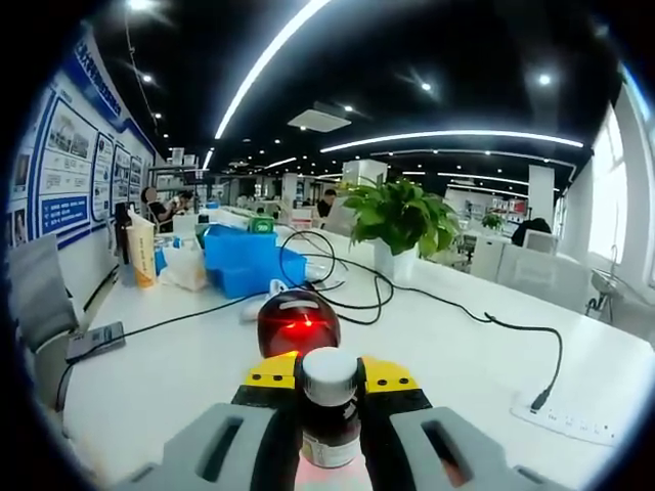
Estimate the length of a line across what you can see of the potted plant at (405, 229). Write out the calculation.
Real size ≈ 25.8 cm
Endpoints: (369, 185), (428, 256)
Apparent size = sqrt((428 - 369)^2 + (256 - 185)^2) = 92 px
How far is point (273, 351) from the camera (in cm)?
18.8
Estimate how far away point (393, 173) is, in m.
5.352
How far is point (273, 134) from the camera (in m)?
4.652
